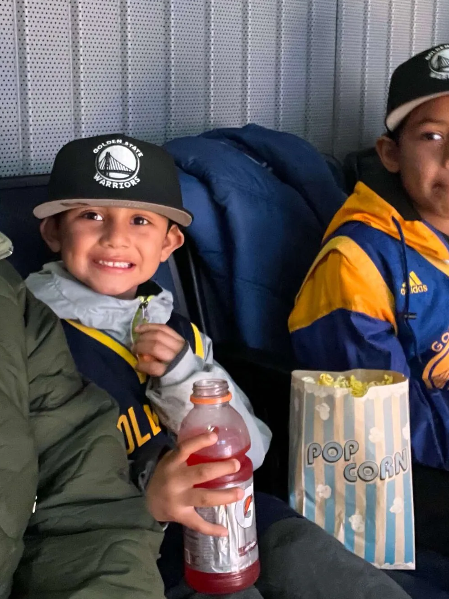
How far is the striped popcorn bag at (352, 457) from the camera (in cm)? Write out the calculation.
Edges: (379, 369), (379, 568)
Actual size: about 35.3 cm
Size in the image = 568 - 369 = 199 px
Focal length: about 750 px
Distance from the camera = focal length * actual size / size in the image = 750 * 35.3 / 199 = 133.0 cm
